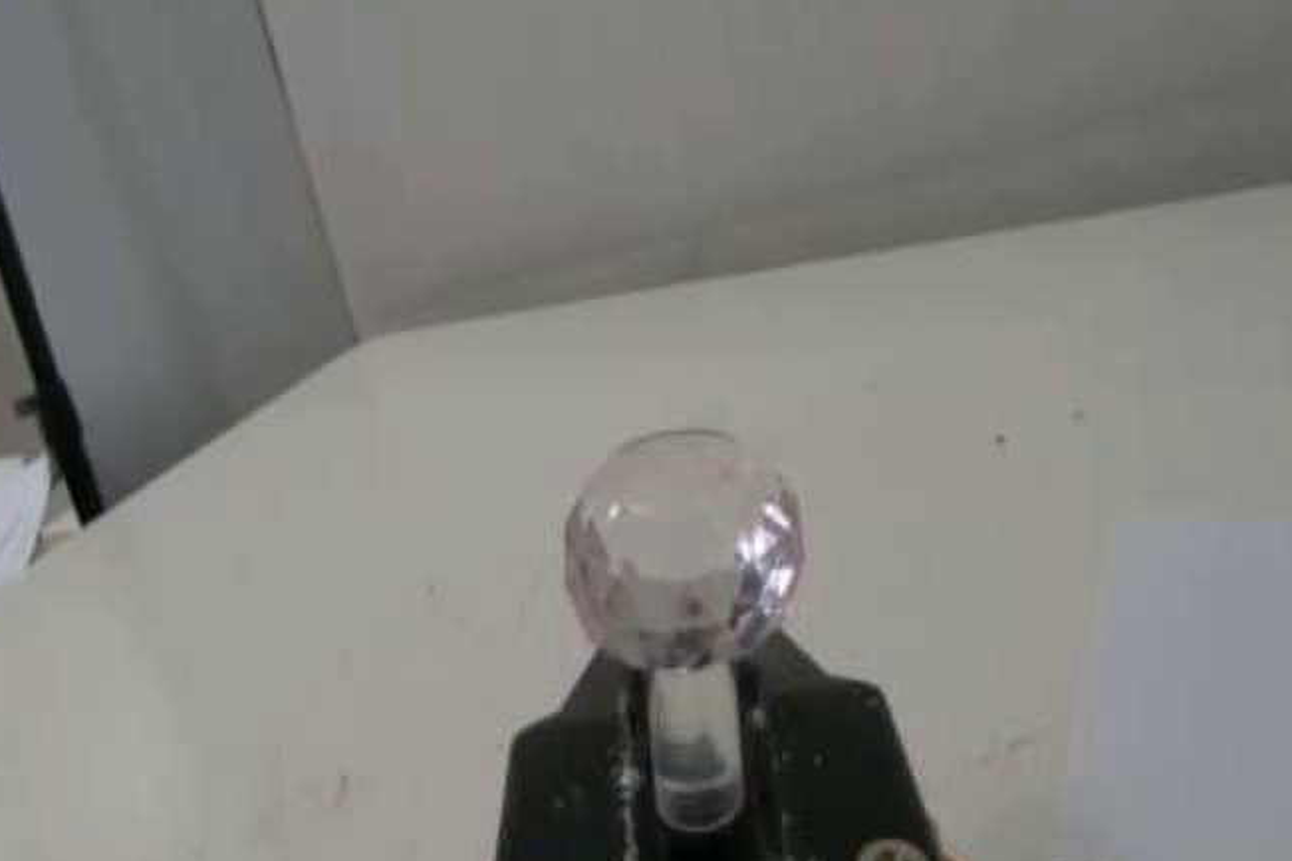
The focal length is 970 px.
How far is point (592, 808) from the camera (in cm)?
10.4
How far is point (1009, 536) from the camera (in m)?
0.266
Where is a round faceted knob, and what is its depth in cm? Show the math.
Location: (681, 530)
Endpoints: (566, 550), (802, 550)
Size in pixels = 802 - 566 = 236 px
Physical size ≈ 2.7 cm
Distance from the camera = focal length × physical size / size in pixels = 970 × 2.7 / 236 = 11.1 cm
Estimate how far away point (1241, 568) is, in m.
0.225
